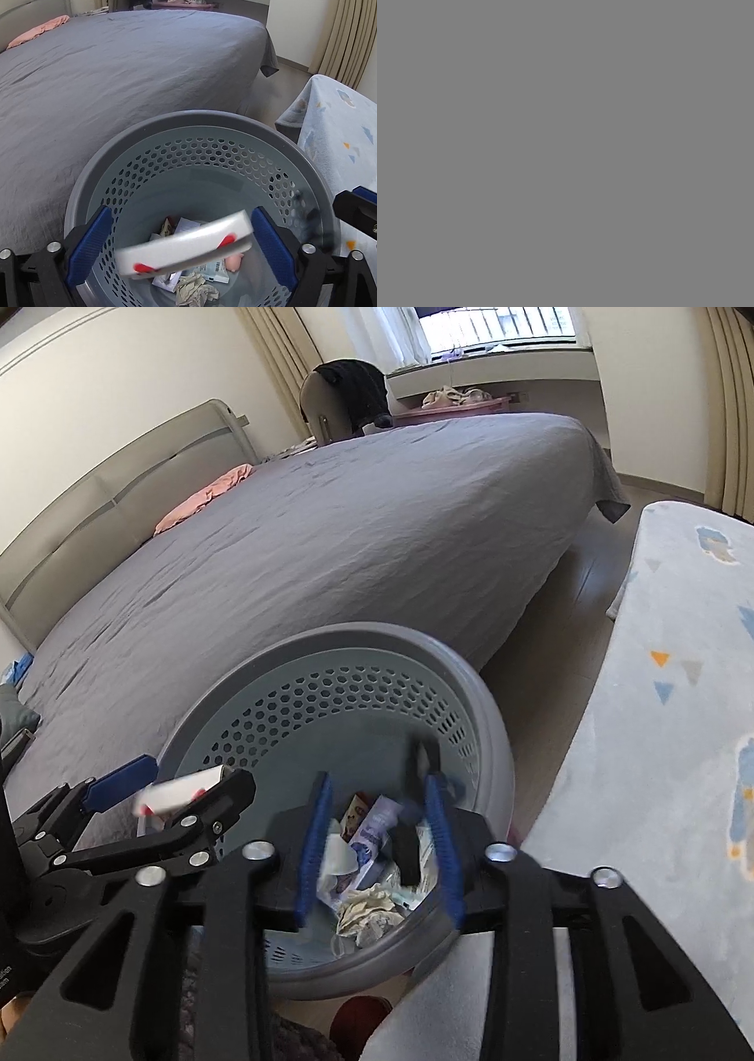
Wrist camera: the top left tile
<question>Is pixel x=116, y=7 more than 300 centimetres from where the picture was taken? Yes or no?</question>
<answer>no</answer>
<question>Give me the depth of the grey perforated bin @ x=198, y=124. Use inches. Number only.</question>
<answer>9.6</answer>
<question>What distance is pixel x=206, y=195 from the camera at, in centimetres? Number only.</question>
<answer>33.4</answer>
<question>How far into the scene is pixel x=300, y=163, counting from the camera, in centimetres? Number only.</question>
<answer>19.6</answer>
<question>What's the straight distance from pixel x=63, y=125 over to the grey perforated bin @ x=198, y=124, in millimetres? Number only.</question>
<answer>176</answer>
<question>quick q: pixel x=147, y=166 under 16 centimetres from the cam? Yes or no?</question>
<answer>no</answer>
